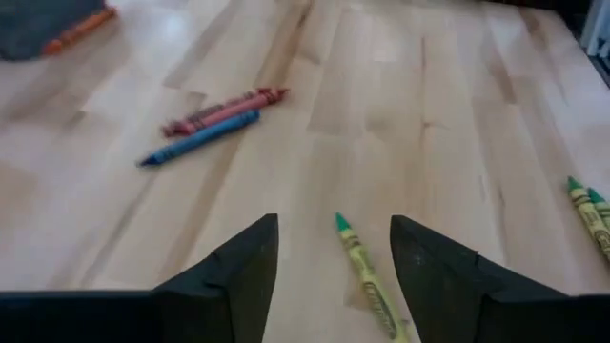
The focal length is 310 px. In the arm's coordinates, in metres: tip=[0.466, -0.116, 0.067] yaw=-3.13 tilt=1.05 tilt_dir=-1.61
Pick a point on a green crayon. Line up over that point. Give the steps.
Green crayon: at (367, 276)
Spot straight below the gripper: (315, 294)
Offset right in the image ≈ 0.027 m
Offset up in the image ≈ 0.009 m
Image right, in the arm's axes = (cos(yaw), sin(yaw)) = (cos(-3.13), sin(-3.13)) = (-1.000, -0.012)
Image up, in the arm's axes = (-sin(yaw), cos(yaw)) = (0.012, -1.000)
Move = offset right * image right + offset up * image up = 0.027 * (-1.000, -0.012) + 0.009 * (0.012, -1.000) = (-0.027, -0.009) m
Target = tip + move = (0.466, -0.116) + (-0.027, -0.009) = (0.439, -0.125) m
Length of the move = sqrt((-0.027)^2 + (-0.009)^2) = 0.028 m
Lined up before the move (within 0.02 m)? 0.028 >= 0.02, so no
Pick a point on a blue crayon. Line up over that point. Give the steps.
Blue crayon: at (198, 138)
Spot straight below the gripper: (315, 294)
Offset right in the image ≈ -0.082 m
Offset up in the image ≈ 0.103 m
Image right, in the arm's axes = (cos(yaw), sin(yaw)) = (cos(-3.13), sin(-3.13)) = (-1.000, -0.012)
Image up, in the arm's axes = (-sin(yaw), cos(yaw)) = (0.012, -1.000)
Move = offset right * image right + offset up * image up = -0.082 * (-1.000, -0.012) + 0.103 * (0.012, -1.000) = (0.083, -0.102) m
Target = tip + move = (0.466, -0.116) + (0.083, -0.102) = (0.549, -0.218) m
Length of the move = sqrt(0.083^2 + (-0.102)^2) = 0.132 m
Lined up before the move (within 0.02 m)? 0.132 >= 0.02, so no
